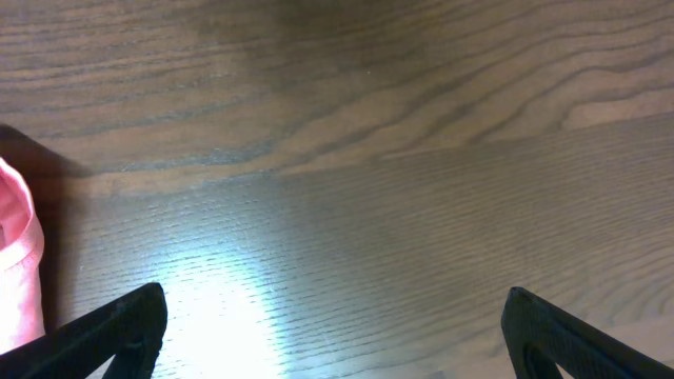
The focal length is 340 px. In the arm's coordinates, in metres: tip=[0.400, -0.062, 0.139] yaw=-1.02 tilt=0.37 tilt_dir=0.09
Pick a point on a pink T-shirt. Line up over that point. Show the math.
Pink T-shirt: pixel (22, 237)
Going straight down, the gripper lands at: (298, 216)
Error right in the picture ≈ -0.160 m
Error up in the picture ≈ -0.004 m
Picture right, in the arm's axes = (cos(yaw), sin(yaw)) = (cos(-1.02), sin(-1.02)) = (0.523, -0.852)
Picture up, in the arm's axes = (-sin(yaw), cos(yaw)) = (0.852, 0.523)
Move = error right · picture right + error up · picture up = -0.160 · (0.523, -0.852) + (-0.004) · (0.852, 0.523) = (-0.087, 0.134) m
Target = tip + move = (0.400, -0.062) + (-0.087, 0.134) = (0.313, 0.072) m
Distance to move = √((-0.087)² + 0.134²) = 0.160 m
Lined up already (within 0.02 m)? 0.160 ≥ 0.02, so no
